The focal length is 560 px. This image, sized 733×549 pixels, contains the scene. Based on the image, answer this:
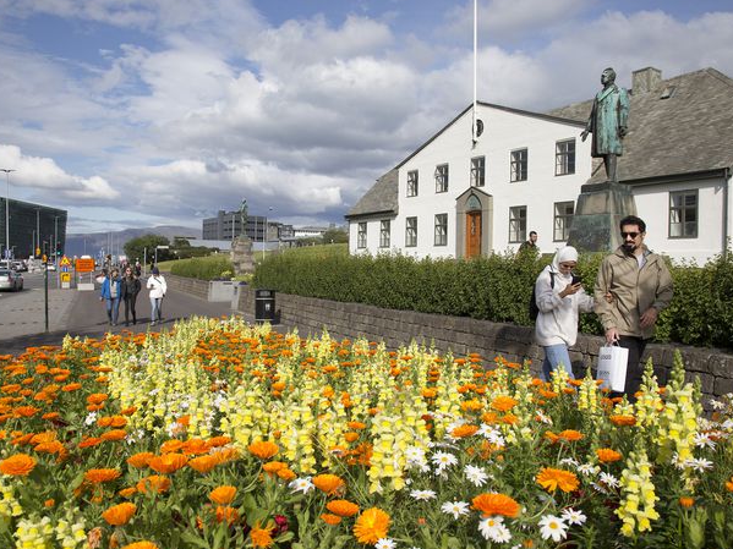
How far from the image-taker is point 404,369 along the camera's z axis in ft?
14.6

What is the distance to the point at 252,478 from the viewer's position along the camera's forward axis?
8.41 ft

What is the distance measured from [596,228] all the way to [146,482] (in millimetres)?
9778

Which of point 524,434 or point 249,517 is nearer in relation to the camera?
point 249,517

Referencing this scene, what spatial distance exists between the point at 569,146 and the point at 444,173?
28.8 ft

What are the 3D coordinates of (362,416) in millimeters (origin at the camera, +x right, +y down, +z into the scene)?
(-24, 902, 3586)

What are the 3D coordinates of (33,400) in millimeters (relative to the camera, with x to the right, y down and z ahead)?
(-2719, 1030, 4585)

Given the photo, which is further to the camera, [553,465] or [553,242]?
[553,242]

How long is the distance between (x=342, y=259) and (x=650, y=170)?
14765mm

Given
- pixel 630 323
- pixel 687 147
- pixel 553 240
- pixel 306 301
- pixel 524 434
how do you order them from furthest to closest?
pixel 553 240 → pixel 687 147 → pixel 306 301 → pixel 630 323 → pixel 524 434

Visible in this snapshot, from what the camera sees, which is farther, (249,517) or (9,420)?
(9,420)

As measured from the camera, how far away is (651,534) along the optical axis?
7.06 ft

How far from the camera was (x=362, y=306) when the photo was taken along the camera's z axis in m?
14.9

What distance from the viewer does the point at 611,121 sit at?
10953 mm

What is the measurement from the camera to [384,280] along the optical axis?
47.5 ft

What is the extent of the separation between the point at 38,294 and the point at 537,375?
37.9 m

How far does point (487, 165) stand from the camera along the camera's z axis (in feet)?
104

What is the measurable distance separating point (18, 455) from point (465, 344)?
9.03 m

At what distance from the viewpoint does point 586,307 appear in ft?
19.9

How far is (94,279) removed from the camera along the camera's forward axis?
5412 cm

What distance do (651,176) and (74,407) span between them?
79.4ft

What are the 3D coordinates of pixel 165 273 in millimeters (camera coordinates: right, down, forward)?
(-22684, -136, 63460)

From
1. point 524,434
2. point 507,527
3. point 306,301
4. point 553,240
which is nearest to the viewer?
point 507,527
